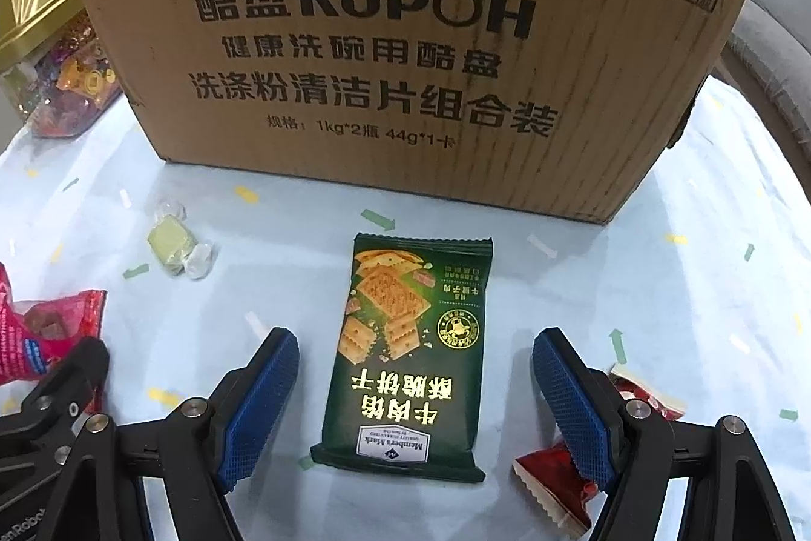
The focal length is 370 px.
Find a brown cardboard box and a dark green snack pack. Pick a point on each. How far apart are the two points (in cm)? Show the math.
Brown cardboard box: at (482, 6), depth ≈ 8.3 cm
Dark green snack pack: at (405, 384), depth ≈ 10.5 cm
Offset across the image ≈ 10.5 cm
Depth offset = 10.5 - 8.3 = 2.2 cm
Distance = sqrt(offset across the image^2 + depth offset^2) = sqrt(10.5^2 + 2.2^2) = 10.7 cm
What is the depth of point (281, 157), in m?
0.149
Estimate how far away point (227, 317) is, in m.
0.124
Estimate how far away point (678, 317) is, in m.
0.128
